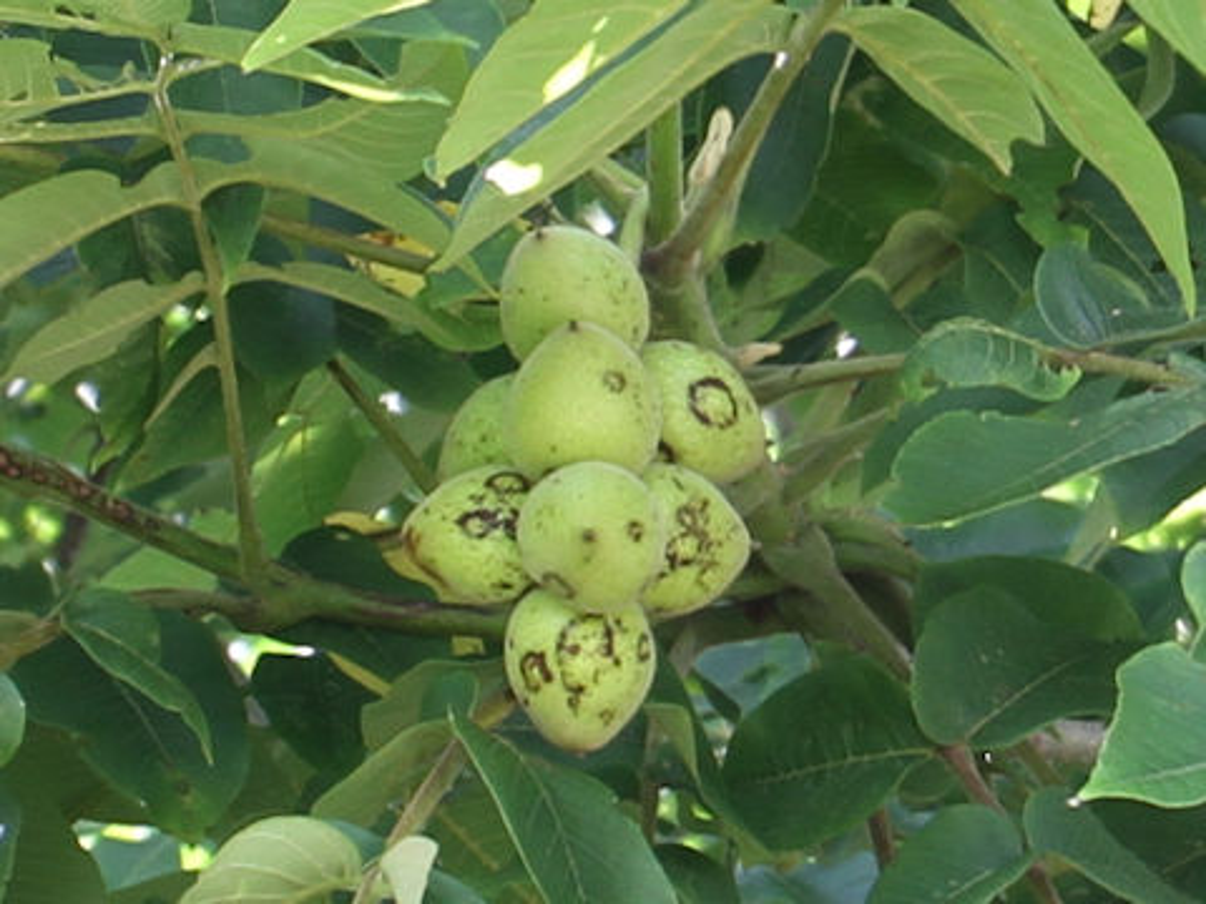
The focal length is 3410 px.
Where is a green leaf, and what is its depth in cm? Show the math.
Position in the image: (292, 64)
Opposite edges: (172, 31), (440, 101)
Span in the image = sqrt((440 - 172)^2 + (101 - 31)^2) = 277 px
Actual span ≈ 6.9 cm
Distance = focal length * actual span / span in the image = 3410 * 6.9 / 277 = 84.9 cm
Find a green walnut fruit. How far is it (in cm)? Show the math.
Position in the image: (579, 669)
Opposite edges: (516, 606), (629, 719)
Span in the image = sqrt((629 - 516)^2 + (719 - 606)^2) = 160 px
Actual span ≈ 4.2 cm
Distance = focal length * actual span / span in the image = 3410 * 4.2 / 160 = 89.5 cm
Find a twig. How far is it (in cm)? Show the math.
Position in the image: (219, 342)
Opposite edges: (169, 66), (260, 573)
Span in the image = sqrt((260 - 169)^2 + (573 - 66)^2) = 515 px
Actual span ≈ 15.8 cm
Distance = focal length * actual span / span in the image = 3410 * 15.8 / 515 = 104.6 cm
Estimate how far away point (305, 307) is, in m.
1.110
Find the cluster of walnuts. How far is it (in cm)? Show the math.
Position in the image: (589, 488)
Opposite edges: (569, 749), (604, 242)
Span in the image = sqrt((604 - 569)^2 + (749 - 242)^2) = 508 px
Actual span ≈ 13.5 cm
Distance = focal length * actual span / span in the image = 3410 * 13.5 / 508 = 90.6 cm
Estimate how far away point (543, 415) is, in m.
0.901
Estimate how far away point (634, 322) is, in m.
0.939
